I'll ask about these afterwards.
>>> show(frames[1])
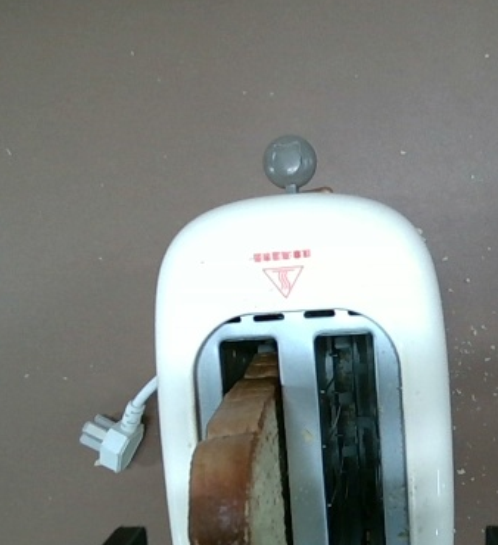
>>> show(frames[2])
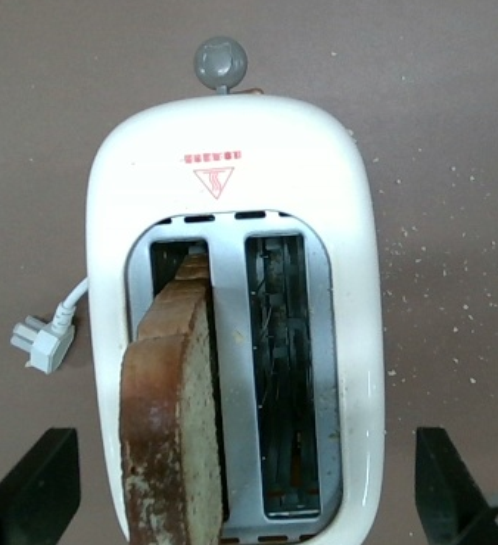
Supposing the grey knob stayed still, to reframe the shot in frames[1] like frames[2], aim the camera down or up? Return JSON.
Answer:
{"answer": "down"}
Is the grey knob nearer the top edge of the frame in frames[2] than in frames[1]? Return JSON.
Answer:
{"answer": "yes"}
